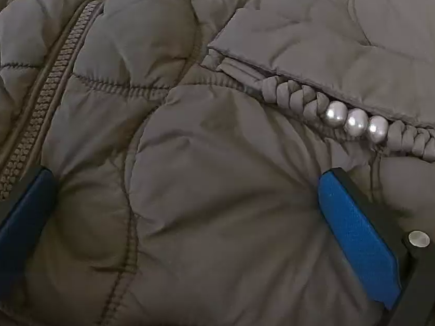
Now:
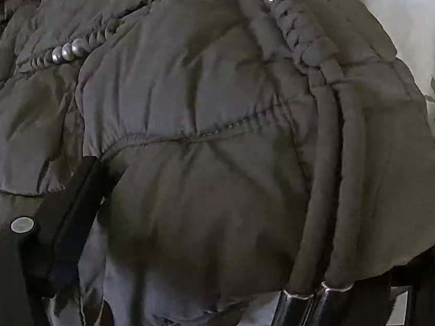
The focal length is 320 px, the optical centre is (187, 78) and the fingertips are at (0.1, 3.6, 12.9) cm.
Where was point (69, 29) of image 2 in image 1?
[357, 81]
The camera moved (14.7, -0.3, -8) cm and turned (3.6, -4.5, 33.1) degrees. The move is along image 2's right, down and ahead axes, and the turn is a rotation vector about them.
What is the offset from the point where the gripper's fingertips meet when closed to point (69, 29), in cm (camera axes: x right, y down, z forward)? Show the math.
Match in image 1: (357, 81)
Lens distortion: significant, but it mostly cancels in the depth
With the camera's turn undone = (357, 81) rotated by (-3.6, 4.5, -33.1) degrees = (366, -4)
Disparity in x = 366 - 69 = 297 px
Pixels from centre = 366 - 187 = 179 px
Depth = (focal length · move right - pixels from centre · move ahead) / disparity = (320 · 14.7 - 179 · (-8)) / 297 = (4704 - (-1432)) / 297 = 6136 / 297 = 20.7 cm
Right of the camera ≈ -8.0 cm
Down from the camera ≈ -3.3 cm
Offset = (right, down, depth) - fingertips = (-8.0, -3.3, 20.7) - (0.1, 3.6, 12.9) = (-8.1, -6.9, 7.8) cm
Between the fingers? no
